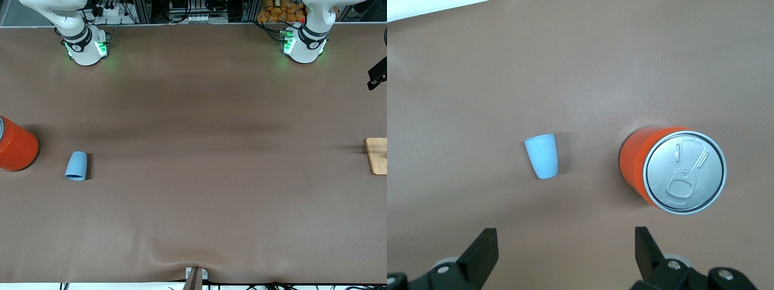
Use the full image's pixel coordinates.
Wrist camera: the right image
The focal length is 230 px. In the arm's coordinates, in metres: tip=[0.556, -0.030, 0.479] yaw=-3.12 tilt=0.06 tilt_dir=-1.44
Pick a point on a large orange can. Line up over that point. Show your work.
Large orange can: at (671, 172)
Spot straight below the gripper: (577, 157)
Offset right in the picture ≈ 0.183 m
Offset up in the picture ≈ -0.013 m
Picture right, in the arm's axes = (cos(yaw), sin(yaw)) = (cos(-3.12), sin(-3.12)) = (-1.000, -0.022)
Picture up, in the arm's axes = (-sin(yaw), cos(yaw)) = (0.022, -1.000)
Move = offset right * picture right + offset up * picture up = 0.183 * (-1.000, -0.022) + (-0.013) * (0.022, -1.000) = (-0.183, 0.009) m
Goal = tip + move = (0.556, -0.030) + (-0.183, 0.009) = (0.373, -0.021) m
Length of the move = sqrt((-0.183)^2 + 0.009^2) = 0.183 m
Lined up to begin with (within 0.02 m)? 0.183 >= 0.02, so no
